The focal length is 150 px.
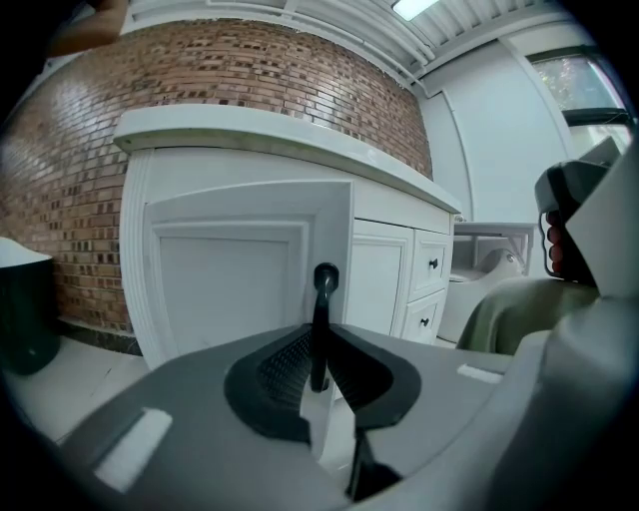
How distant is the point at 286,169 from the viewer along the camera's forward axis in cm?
22.6

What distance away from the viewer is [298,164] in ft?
0.76

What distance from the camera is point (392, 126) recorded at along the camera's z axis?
97.1 cm

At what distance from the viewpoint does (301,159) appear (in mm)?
231

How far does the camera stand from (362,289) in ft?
1.08

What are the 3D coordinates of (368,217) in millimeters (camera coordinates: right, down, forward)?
(104, -79, 312)

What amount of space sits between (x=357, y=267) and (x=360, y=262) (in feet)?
0.04

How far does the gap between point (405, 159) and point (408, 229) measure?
111.4cm

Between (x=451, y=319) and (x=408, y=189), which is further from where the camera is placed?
(x=451, y=319)

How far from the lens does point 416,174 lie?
31.6cm

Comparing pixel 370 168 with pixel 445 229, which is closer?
pixel 370 168

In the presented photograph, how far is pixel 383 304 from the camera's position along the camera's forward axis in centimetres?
36.6

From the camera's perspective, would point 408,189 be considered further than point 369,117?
No

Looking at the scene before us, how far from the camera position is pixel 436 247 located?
1.502 feet

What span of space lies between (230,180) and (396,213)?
0.36 meters

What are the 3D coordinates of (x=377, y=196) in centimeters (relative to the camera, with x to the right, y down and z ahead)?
(12.8, -13.0, 31.5)

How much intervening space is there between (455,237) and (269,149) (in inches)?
61.87
